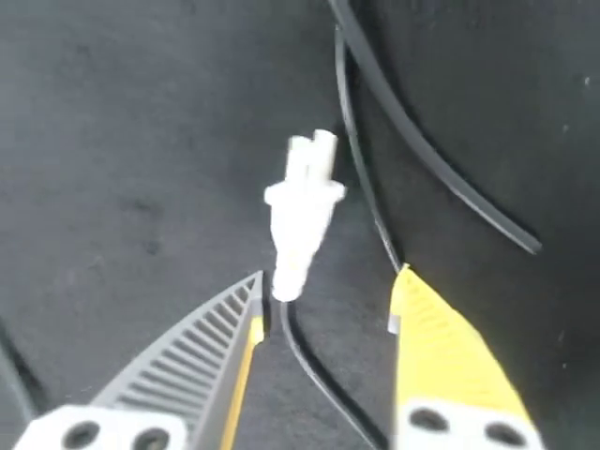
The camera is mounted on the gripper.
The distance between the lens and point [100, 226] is 15 centimeters.
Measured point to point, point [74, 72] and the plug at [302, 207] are 8 centimeters apart.
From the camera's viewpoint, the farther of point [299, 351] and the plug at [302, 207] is point [299, 351].
